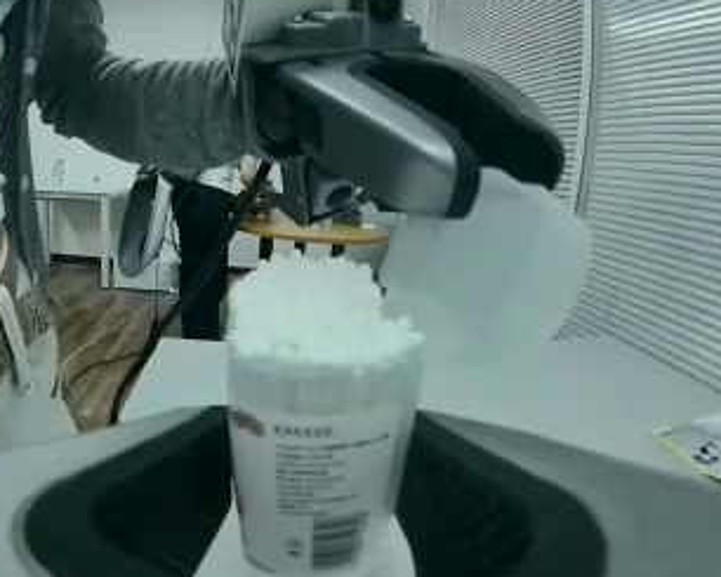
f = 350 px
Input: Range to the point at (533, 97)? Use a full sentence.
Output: Measured from the camera, the point at (533, 97) is 43.2 inches away.
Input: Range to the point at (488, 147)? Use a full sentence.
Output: Measured from the camera, the point at (488, 147) is 5.8 inches away.
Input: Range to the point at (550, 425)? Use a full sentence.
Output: Measured from the camera, the point at (550, 425) is 19.1 inches away.
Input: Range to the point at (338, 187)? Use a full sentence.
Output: Measured from the camera, the point at (338, 187) is 7.8 inches away.
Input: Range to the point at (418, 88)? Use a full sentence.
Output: Measured from the camera, the point at (418, 88) is 6.4 inches away.
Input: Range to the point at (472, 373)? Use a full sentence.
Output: Measured from the camera, the point at (472, 373) is 24.2 inches away.
